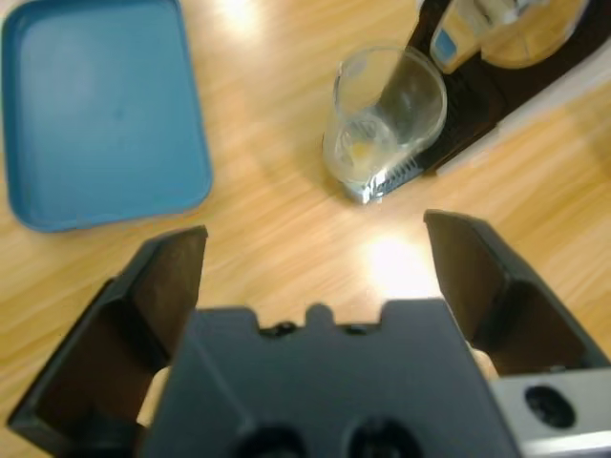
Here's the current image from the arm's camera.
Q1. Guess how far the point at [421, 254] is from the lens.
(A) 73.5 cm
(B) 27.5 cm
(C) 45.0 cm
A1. (B) 27.5 cm

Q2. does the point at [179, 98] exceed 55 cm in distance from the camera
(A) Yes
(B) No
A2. (B) No

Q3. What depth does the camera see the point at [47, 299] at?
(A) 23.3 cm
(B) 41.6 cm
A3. (A) 23.3 cm

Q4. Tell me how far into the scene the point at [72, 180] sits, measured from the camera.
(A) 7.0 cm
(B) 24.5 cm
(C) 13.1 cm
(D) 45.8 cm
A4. (B) 24.5 cm

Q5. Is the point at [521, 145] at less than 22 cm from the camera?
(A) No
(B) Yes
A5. (A) No

